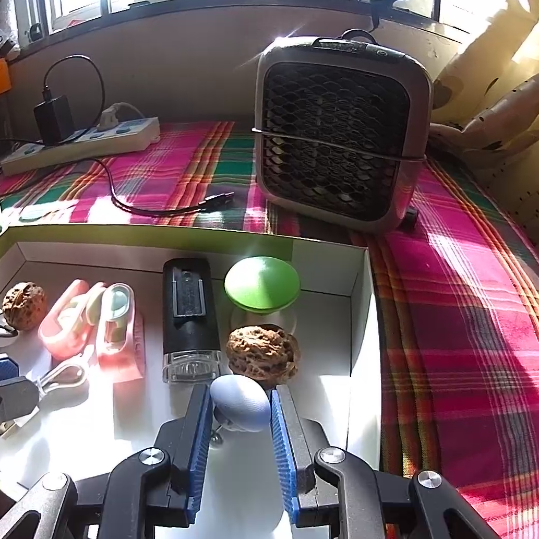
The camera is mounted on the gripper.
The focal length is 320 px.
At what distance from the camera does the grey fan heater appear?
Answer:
6.5 inches
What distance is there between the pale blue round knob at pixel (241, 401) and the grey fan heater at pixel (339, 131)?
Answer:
6.4 inches
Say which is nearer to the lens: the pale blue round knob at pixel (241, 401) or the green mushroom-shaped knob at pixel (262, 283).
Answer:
the pale blue round knob
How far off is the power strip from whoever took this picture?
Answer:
13.4 inches
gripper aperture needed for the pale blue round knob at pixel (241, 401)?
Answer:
0.8 inches
